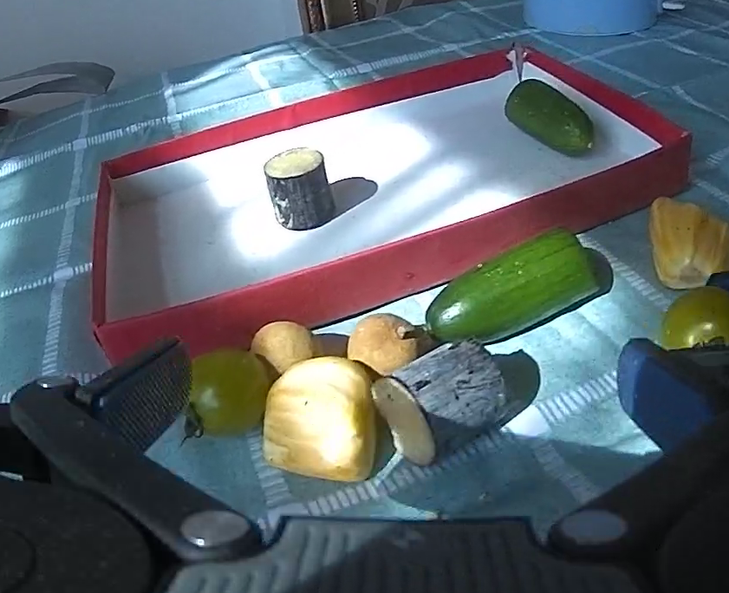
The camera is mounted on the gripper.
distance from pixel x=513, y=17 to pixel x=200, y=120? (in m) 0.359 meters
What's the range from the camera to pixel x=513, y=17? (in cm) 63.8 centimeters
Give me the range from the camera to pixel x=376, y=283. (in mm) 280 millimeters
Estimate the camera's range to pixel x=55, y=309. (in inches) 12.7 inches
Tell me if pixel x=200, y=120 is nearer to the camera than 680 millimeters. yes
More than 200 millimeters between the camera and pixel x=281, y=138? yes
